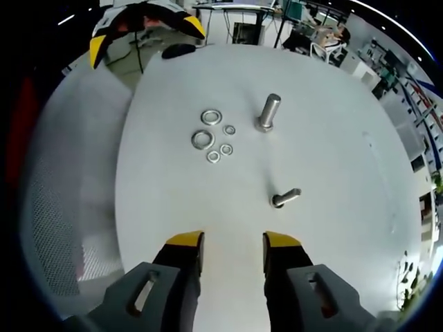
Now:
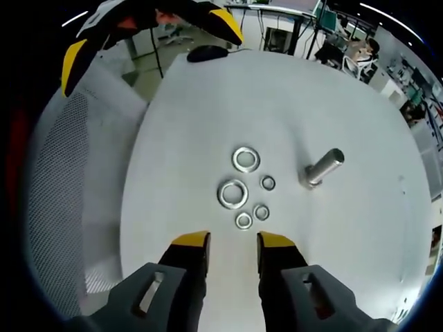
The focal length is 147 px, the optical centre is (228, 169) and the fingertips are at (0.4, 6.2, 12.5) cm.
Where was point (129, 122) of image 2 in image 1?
[118, 109]
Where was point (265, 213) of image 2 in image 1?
[229, 150]
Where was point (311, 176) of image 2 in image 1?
[262, 120]
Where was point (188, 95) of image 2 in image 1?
[165, 82]
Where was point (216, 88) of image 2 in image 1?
[186, 75]
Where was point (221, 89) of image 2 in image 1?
[191, 75]
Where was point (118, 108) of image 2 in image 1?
[108, 99]
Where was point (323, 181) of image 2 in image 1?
[274, 124]
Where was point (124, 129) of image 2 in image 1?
[114, 116]
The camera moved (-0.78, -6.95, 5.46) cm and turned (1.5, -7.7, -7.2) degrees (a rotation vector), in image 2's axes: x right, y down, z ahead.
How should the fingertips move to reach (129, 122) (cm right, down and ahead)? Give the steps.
Match in image 1: (118, 109)
Lens distortion: too large to triangulate
Depth by eye ≈ 21.0 cm
Right of the camera ≈ -17.7 cm
Down from the camera ≈ -8.3 cm
From the fingertips = (right, down, depth) - fingertips = (-17.7, -8.3, 21.0) - (0.4, 6.2, 12.5) = (-18.1, -14.5, 8.5) cm
Between the fingers? no
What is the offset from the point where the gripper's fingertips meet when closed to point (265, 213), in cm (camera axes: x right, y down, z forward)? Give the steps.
Match in image 1: (229, 150)
Lens distortion: small
Without the rotation = (229, 150) rotated by (-1.5, 7.7, 7.2) degrees = (251, 155)
Shift in y = 155 - 213 = -58 px
Pixels from centre = 155 - 169 = -14 px
Depth = (focal length × move down - pixels from centre × move ahead) / shift = (147 × (-6.95) - (-14) × 5.46) / (-58) = (-1021.65 - (-76.44)) / (-58) = -945.21 / (-58) = 16.3 cm
Right of the camera ≈ 4.4 cm
Down from the camera ≈ 5.2 cm
From the fingertips = (right, down, depth) - fingertips = (4.4, 5.2, 16.3) - (0.4, 6.2, 12.5) = (4.0, -1.0, 3.8) cm
Between the fingers? no
